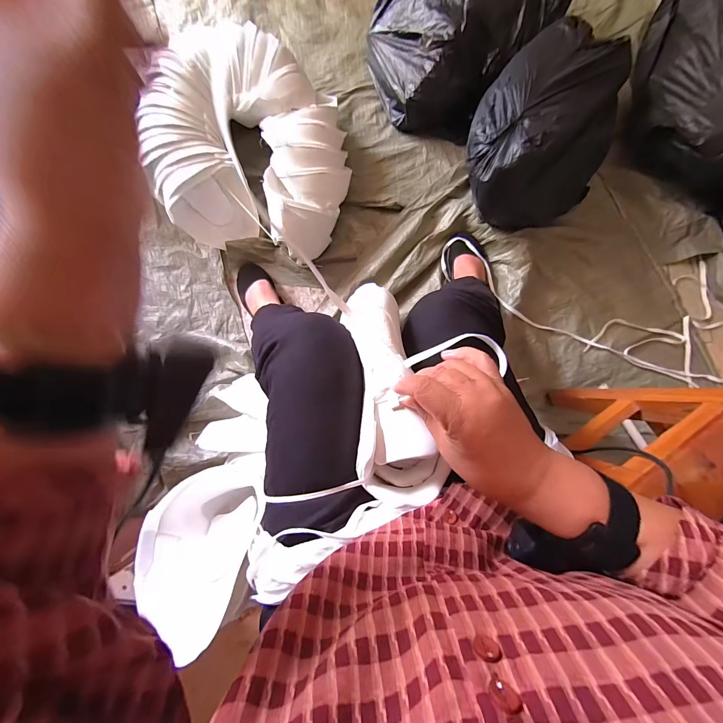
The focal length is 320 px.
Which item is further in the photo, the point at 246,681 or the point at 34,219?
the point at 246,681

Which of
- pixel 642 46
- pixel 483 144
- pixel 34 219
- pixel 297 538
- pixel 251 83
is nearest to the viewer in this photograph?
pixel 34 219

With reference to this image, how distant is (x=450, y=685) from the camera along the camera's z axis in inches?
5.90

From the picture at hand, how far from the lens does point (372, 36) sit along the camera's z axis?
0.790 m

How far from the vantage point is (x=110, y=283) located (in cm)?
15.3

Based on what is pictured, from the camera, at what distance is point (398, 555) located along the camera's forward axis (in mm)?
269

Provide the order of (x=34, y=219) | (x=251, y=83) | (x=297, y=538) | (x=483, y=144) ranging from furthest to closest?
(x=251, y=83)
(x=483, y=144)
(x=297, y=538)
(x=34, y=219)

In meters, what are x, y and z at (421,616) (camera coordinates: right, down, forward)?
(0.035, 0.147, 0.189)

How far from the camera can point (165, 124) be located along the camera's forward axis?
0.706 metres

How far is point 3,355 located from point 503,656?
10.37 inches

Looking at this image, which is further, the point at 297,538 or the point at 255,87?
the point at 255,87

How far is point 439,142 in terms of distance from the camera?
0.868 m

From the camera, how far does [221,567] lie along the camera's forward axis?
42.0cm

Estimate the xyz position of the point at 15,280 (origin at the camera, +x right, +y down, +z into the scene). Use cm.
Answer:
(-13.7, -3.2, 12.8)

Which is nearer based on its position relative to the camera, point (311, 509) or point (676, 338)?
point (311, 509)

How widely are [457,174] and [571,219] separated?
1.018 ft

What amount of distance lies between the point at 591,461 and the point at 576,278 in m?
0.552

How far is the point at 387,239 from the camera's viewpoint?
2.712 ft

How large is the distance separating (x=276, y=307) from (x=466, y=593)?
0.584 meters

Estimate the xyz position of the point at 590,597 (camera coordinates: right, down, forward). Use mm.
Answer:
(135, 139, 193)

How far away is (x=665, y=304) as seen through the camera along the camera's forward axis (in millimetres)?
855

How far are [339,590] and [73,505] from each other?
176 mm

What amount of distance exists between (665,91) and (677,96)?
0.030 metres
